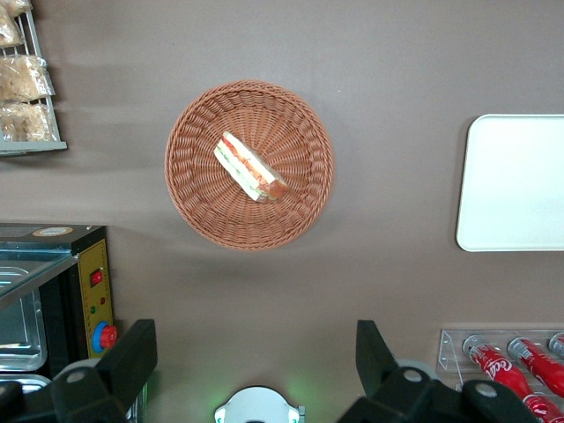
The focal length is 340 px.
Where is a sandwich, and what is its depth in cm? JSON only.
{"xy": [248, 168], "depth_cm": 54.6}
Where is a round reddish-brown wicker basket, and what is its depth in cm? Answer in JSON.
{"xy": [203, 212], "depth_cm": 63.7}
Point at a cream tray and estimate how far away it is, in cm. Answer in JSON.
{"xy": [521, 185], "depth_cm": 65.7}
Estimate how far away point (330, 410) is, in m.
0.770
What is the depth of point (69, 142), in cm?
62.9
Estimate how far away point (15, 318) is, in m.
0.593
